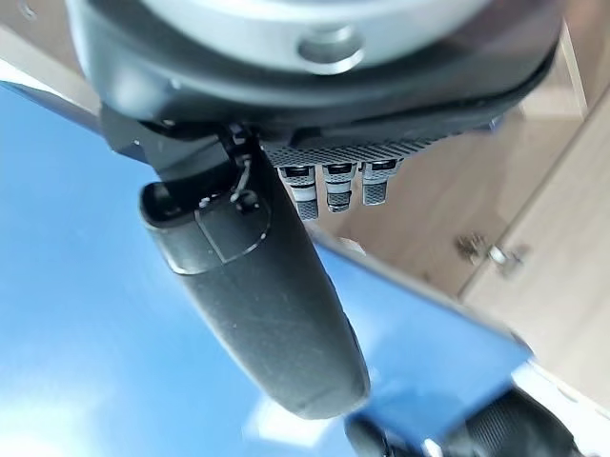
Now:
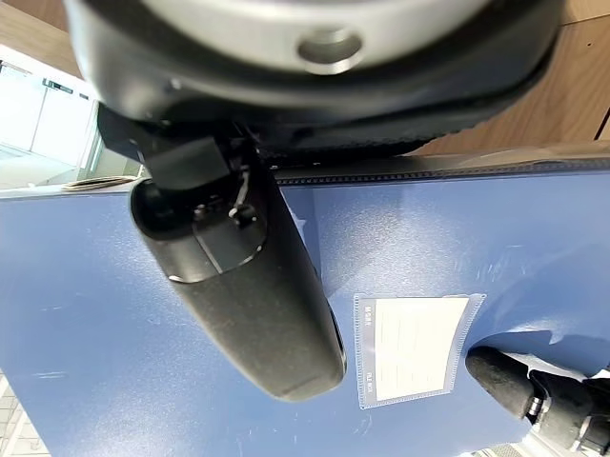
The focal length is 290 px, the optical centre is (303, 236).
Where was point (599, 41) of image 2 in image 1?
[537, 141]
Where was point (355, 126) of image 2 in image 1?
on the gripper
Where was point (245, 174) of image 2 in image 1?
on the gripper
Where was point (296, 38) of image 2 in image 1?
on the gripper
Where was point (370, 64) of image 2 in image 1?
on the gripper
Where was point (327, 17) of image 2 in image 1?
on the gripper
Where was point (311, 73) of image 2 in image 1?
on the gripper
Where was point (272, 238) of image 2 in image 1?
on the gripper
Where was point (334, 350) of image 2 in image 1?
on the gripper
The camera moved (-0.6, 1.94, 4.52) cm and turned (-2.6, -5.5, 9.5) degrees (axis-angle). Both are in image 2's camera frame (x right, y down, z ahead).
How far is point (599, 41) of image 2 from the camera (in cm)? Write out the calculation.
Match in image 1: (537, 141)
Lens distortion: too large to triangulate
Depth ≈ 35.5 cm
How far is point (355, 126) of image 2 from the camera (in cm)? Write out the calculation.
Match in image 1: it moves with the camera, so can't triangulate
Depth ≈ 6.0 cm
